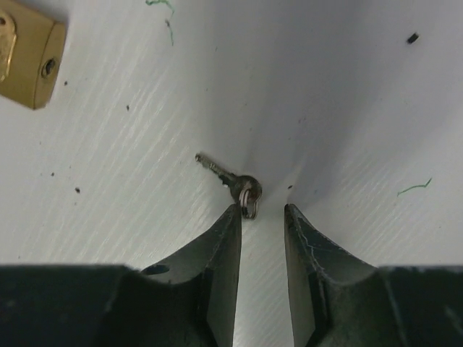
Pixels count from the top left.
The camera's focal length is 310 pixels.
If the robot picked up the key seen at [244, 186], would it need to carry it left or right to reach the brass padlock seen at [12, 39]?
left
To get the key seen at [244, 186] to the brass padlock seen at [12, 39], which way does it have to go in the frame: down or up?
up
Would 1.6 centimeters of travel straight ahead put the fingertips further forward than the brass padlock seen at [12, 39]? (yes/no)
no
